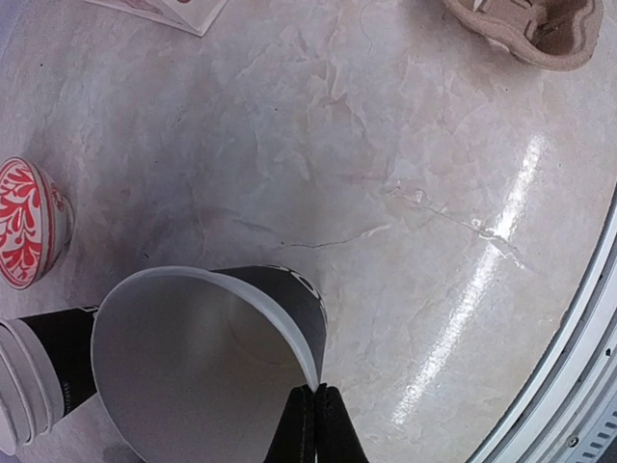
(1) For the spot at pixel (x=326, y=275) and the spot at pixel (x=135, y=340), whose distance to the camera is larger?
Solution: The spot at pixel (x=326, y=275)
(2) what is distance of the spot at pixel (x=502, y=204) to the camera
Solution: Around 191 mm
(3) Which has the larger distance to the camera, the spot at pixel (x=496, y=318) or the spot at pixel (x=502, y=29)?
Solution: The spot at pixel (x=496, y=318)
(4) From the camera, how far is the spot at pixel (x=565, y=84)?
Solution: Around 173 mm
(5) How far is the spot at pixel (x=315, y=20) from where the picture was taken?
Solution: Around 208 mm
